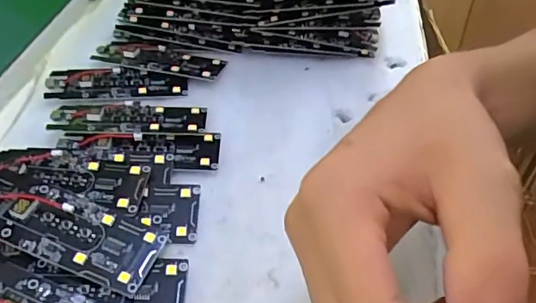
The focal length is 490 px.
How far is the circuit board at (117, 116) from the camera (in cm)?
33.3
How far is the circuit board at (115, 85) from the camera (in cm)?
36.4
